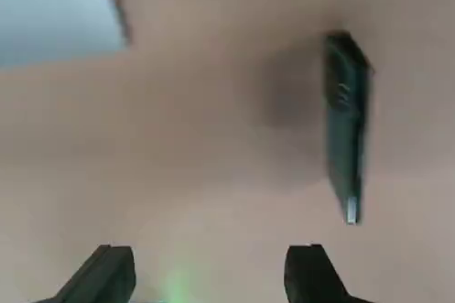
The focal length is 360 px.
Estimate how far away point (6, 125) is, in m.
0.33
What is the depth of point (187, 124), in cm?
33.4
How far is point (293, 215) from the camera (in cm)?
41.2
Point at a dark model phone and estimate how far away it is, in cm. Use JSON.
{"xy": [347, 69], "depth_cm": 24.4}
